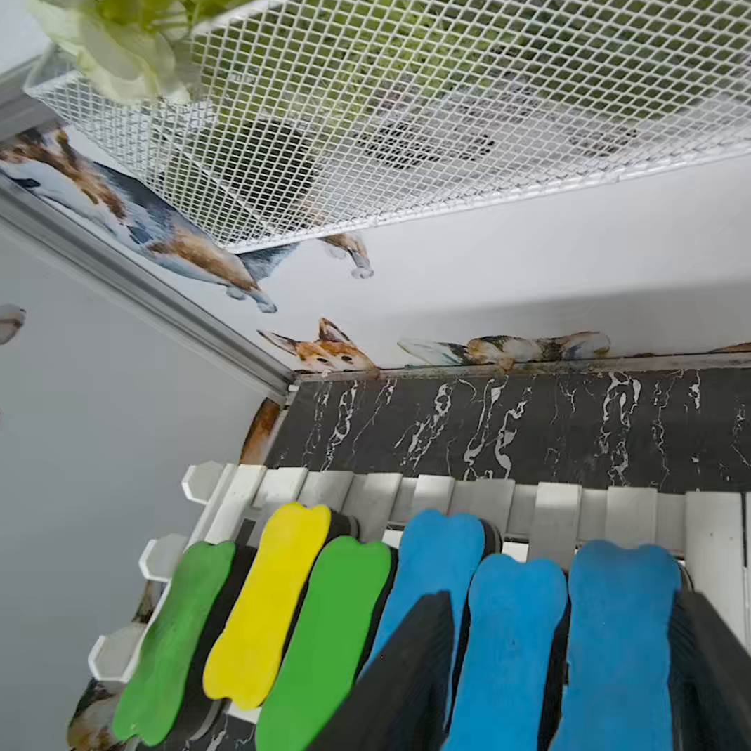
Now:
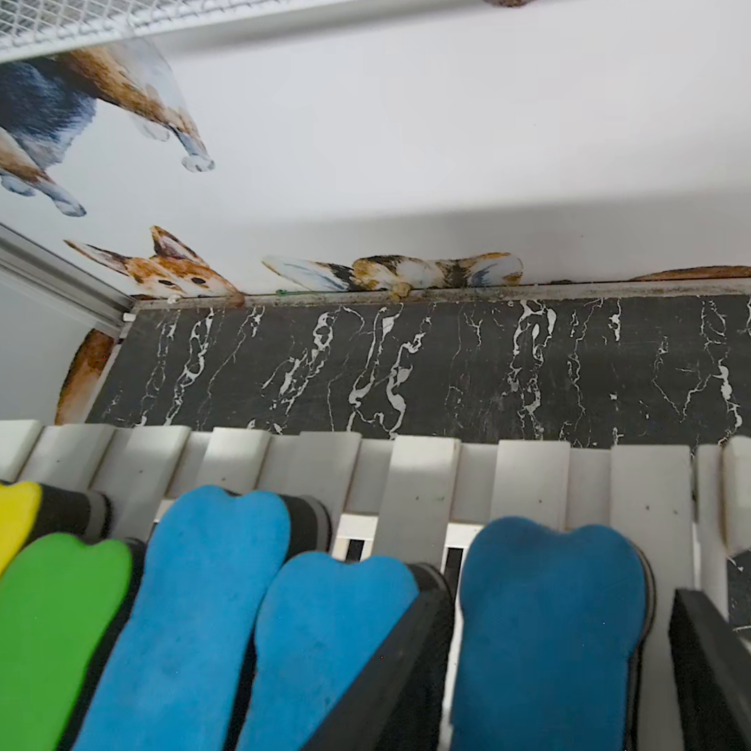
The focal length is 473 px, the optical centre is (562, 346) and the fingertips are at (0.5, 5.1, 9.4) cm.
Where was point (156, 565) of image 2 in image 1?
[405, 557]
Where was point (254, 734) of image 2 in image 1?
[472, 657]
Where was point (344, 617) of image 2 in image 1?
[521, 593]
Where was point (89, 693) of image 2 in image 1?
[374, 628]
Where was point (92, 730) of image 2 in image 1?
[379, 650]
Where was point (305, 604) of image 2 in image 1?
[497, 584]
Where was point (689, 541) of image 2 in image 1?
[739, 562]
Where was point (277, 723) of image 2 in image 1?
[485, 652]
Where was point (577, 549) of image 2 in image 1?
[639, 560]
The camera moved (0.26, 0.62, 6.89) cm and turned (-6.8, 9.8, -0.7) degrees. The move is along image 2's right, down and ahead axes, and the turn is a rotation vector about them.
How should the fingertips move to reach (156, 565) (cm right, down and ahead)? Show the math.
Match in image 1: (405, 557)
Lens distortion: small
Corrected for the turn = (405, 557) rotated by (6.8, -9.8, 0.7) degrees = (316, 503)
Parallax in x = 316 - 156 = 160 px
Pixels from centre = 316 - 562 = -246 px
Depth = (focal length * move right - pixels from centre * move ahead) / parallax = (473 * 0.26 - (-246) * 6.89) / 160 = (122.98 - (-1694.94)) / 160 = 1817.92 / 160 = 11.4 cm
Right of the camera ~ -9.8 cm
Down from the camera ~ 4.9 cm
From the fingertips = (right, down, depth) - fingertips = (-9.8, 4.9, 11.4) - (0.5, 5.1, 9.4) = (-10.3, -0.2, 2.0) cm
Between the fingers? no
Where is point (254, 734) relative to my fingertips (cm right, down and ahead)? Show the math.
Match in image 1: (472, 657)
Lens distortion: small
Corrected for the turn = (472, 657) rotated by (6.8, -9.8, 0.7) degrees = (390, 593)
Parallax in y = 593 - 734 = -141 px
Pixels from centre = 593 - 346 = 247 px
Depth = (focal length * move down - pixels from centre * move ahead) / parallax = (473 * 0.62 - 247 * 6.89) / (-141) = (293.26 - 1701.83) / (-141) = -1408.57 / (-141) = 10.0 cm
Right of the camera ~ -6.5 cm
Down from the camera ~ 7.7 cm
From the fingertips = (right, down, depth) - fingertips = (-6.5, 7.7, 10.0) - (0.5, 5.1, 9.4) = (-7.0, 2.6, 0.6) cm
Between the fingers? no
